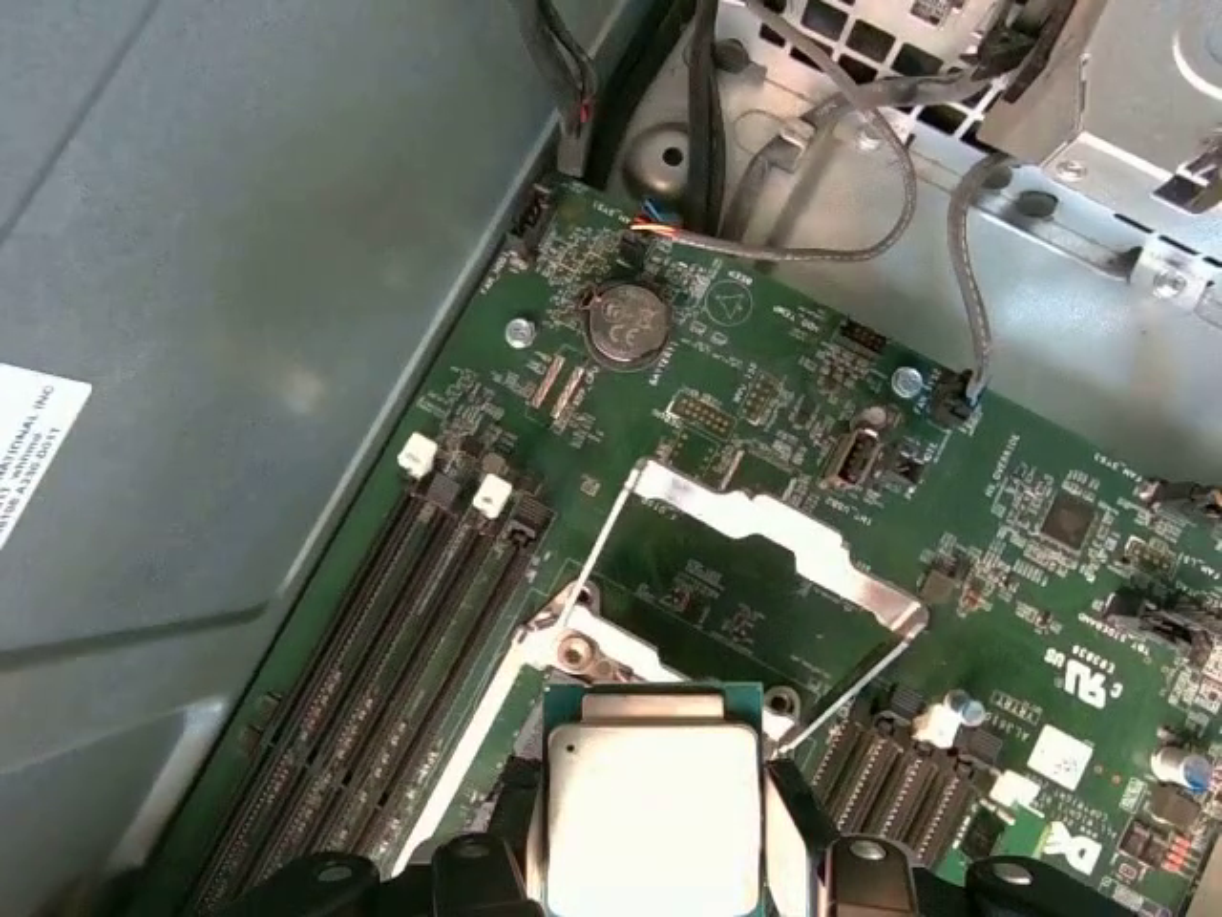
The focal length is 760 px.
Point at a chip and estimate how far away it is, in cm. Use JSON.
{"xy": [1066, 524], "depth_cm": 18.9}
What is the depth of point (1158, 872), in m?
0.181
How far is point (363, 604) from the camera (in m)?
0.185
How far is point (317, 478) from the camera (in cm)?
17.3
